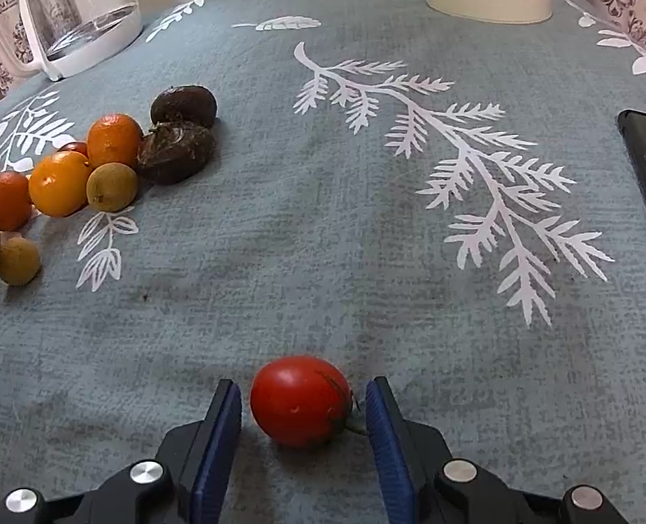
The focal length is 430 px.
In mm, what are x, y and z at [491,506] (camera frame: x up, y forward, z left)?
(-42, 63, -30)

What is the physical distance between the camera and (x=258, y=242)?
175mm

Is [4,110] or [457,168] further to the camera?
[4,110]

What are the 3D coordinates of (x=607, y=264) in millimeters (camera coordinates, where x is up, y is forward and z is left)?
(0, 140, -110)

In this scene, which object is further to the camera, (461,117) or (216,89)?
(216,89)

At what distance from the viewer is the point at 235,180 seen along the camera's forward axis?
20.9 cm

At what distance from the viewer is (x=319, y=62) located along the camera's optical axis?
28.1cm

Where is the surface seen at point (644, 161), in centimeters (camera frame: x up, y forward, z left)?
(5.2, 16.6, -16.0)

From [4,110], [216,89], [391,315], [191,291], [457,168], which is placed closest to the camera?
[391,315]

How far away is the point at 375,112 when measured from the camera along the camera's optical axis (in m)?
0.225

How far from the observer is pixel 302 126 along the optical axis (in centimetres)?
22.9

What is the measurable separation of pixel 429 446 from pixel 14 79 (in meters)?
0.929

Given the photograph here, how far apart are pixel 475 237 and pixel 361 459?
0.093m

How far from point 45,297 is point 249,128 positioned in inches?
5.79

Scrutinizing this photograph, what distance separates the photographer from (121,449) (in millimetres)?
121

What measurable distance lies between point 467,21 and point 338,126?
0.649 feet

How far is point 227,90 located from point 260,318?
197 millimetres

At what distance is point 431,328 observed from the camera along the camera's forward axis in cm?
13.8

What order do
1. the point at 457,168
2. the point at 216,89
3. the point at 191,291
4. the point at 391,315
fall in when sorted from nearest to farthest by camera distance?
the point at 391,315
the point at 191,291
the point at 457,168
the point at 216,89

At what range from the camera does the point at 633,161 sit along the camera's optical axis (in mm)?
174

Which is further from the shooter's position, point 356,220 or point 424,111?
point 424,111

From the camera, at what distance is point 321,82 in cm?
25.9

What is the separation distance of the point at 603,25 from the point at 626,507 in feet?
1.293
